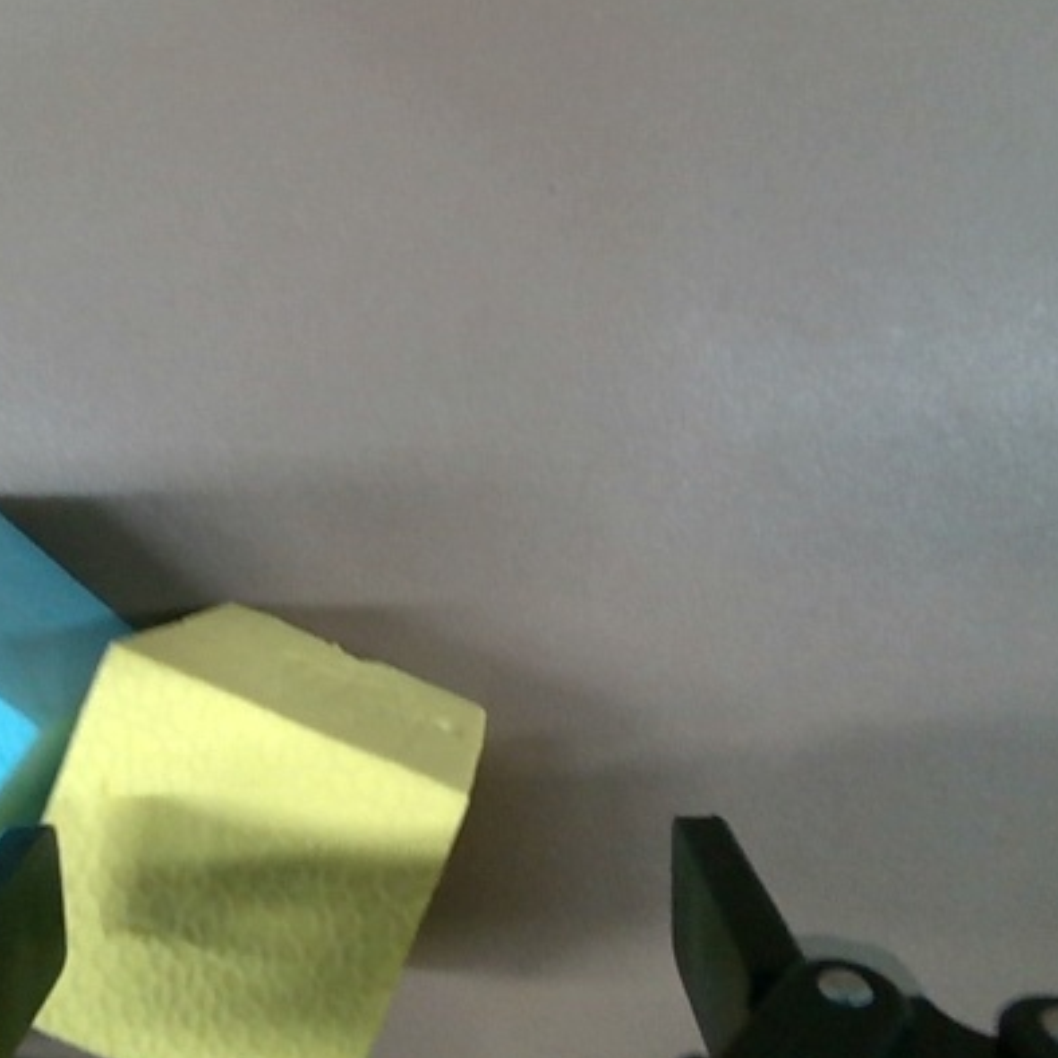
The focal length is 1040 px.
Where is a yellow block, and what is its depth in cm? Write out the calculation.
Pixel: (261, 788)
Edge pixels: (55, 788), (415, 928)
Apparent size = sqrt((415 - 55)**2 + (928 - 788)**2) = 386 px
True size ~ 5.9 cm
Depth = focal length * true size / apparent size = 1040 * 5.9 / 386 = 15.9 cm
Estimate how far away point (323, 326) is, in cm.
22.3
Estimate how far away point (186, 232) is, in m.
0.226
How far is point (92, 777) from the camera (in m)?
0.160
